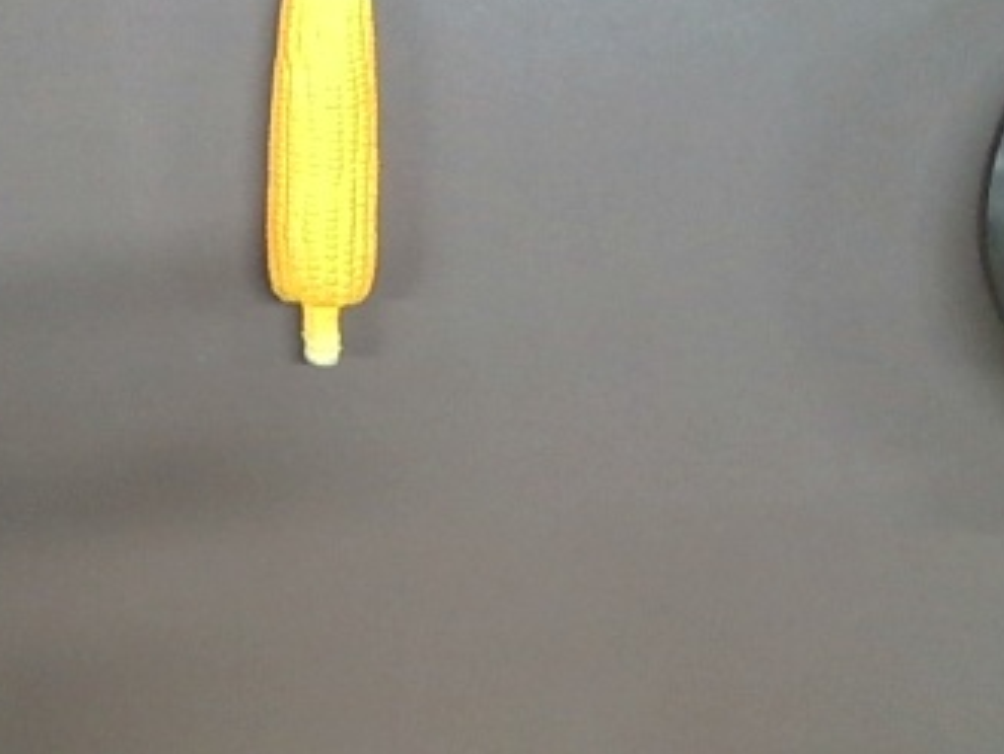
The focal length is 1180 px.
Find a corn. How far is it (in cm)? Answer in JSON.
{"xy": [327, 47], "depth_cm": 51.3}
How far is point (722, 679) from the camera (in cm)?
63.0
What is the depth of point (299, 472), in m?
0.599
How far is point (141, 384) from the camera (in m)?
0.586
